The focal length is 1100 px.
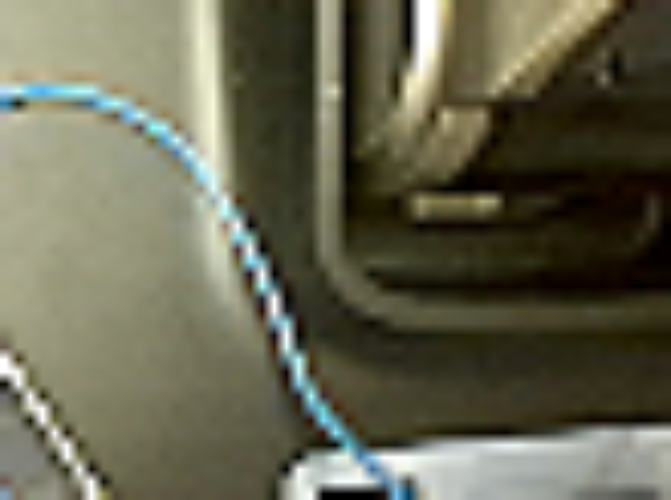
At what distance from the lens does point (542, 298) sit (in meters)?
0.41

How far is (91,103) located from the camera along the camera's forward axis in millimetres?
371

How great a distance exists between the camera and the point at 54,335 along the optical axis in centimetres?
36.1

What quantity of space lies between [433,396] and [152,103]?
5.90 inches

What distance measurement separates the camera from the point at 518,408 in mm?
429

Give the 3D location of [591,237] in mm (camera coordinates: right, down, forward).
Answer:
(109, -5, 494)

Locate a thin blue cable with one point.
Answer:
(250,262)

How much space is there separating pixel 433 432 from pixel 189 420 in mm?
94

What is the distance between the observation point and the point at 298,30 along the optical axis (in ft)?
1.23

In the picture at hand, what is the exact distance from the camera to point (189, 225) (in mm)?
383

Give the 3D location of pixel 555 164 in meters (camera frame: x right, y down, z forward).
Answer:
(0.071, -0.028, 0.376)

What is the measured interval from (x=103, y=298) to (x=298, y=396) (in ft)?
0.27

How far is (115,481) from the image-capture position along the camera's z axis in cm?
37.1

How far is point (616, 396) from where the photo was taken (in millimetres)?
447

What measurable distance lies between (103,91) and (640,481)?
0.26 m
